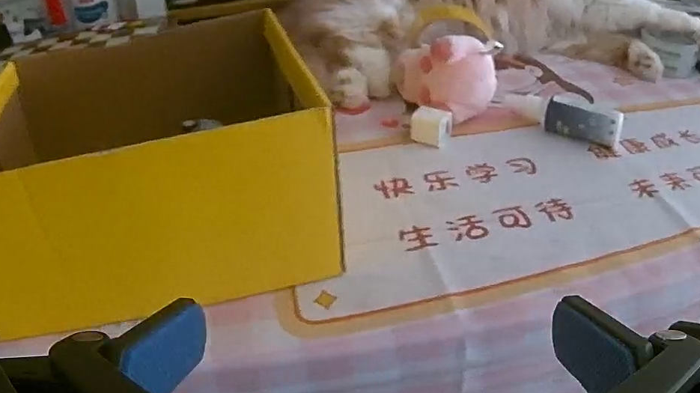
If you reflected this image in a mirror held along its bottom edge, would the reflection show the white charger cube near (430, 125) to the left or right of the small grey dropper bottle near (582, 120)?
[A] right [B] left
Answer:
[B] left
Suppose a gust pushed the pink plush toy rightward in the camera's view. Would that bring it nearer to the small grey dropper bottle near (582, 120) side to side?
[A] no [B] yes
Answer:
[B] yes
